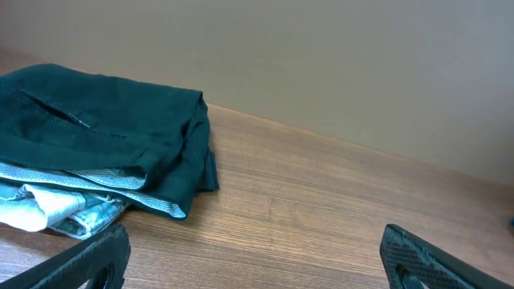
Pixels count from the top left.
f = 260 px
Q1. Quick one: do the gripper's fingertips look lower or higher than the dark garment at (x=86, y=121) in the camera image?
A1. lower

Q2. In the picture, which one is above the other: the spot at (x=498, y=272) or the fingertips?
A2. the fingertips

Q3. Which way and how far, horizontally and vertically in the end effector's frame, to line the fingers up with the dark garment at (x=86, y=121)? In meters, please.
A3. left 0.203 m; down 0.038 m

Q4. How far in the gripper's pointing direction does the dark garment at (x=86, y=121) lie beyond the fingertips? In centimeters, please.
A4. roughly 21.6 cm

